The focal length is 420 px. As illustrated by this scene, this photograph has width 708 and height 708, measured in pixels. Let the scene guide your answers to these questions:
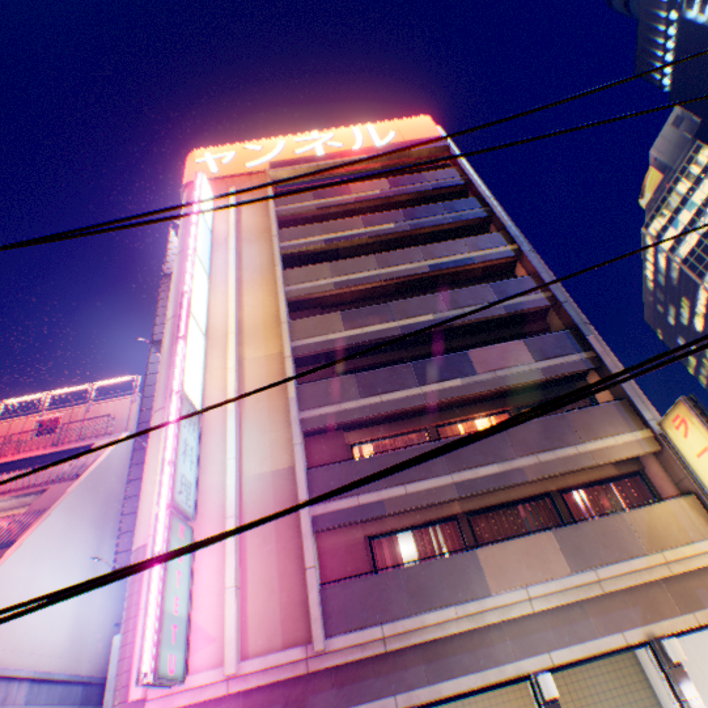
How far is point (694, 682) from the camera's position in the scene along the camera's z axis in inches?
453

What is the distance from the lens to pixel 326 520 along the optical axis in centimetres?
1108

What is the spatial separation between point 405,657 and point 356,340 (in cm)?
957

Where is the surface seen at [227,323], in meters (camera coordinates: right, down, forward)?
(-4.89, -1.17, 16.71)

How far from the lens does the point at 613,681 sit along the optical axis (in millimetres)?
13793

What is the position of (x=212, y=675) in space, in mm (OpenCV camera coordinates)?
(-3079, 7059, 9135)

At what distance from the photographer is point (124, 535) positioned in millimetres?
13250

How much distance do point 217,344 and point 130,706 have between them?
34.6 feet

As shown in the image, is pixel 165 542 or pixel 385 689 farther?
pixel 165 542

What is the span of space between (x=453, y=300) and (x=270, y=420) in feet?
26.8

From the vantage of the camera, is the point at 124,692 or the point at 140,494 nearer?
the point at 124,692

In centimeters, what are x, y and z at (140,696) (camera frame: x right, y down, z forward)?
(-451, 729, 893)

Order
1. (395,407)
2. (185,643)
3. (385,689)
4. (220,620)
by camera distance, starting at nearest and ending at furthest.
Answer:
(385,689) < (185,643) < (220,620) < (395,407)

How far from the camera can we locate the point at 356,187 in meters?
22.3

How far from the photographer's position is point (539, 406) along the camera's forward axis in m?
2.64

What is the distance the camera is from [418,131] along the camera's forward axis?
1031 inches

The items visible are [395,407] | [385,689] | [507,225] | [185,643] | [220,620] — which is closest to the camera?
[385,689]

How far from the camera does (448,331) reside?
53.6 ft

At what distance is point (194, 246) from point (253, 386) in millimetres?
6786

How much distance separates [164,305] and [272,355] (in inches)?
327

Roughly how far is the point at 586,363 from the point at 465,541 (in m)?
7.07

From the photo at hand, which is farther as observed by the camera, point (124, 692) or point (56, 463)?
point (124, 692)

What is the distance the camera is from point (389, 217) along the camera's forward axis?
66.2ft
